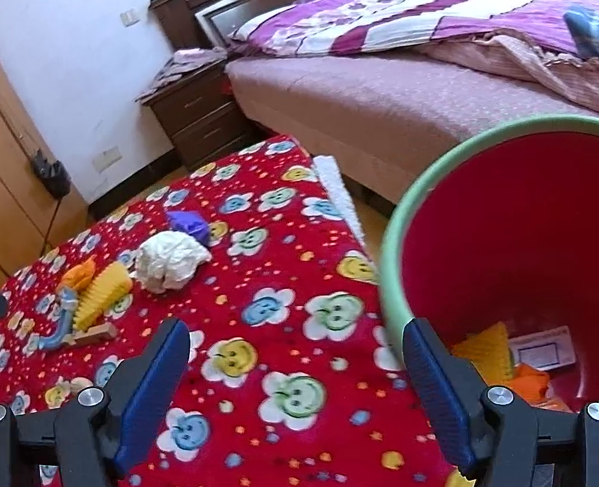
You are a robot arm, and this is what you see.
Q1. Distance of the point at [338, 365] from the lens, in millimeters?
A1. 197 millimeters

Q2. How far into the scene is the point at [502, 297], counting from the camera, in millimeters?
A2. 349 millimeters

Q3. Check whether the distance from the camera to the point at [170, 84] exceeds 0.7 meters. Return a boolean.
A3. true

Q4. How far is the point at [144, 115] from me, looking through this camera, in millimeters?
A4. 1871 millimeters

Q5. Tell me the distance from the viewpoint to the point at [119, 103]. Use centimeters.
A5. 176.9 centimeters

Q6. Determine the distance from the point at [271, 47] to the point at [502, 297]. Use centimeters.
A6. 144.3 centimeters

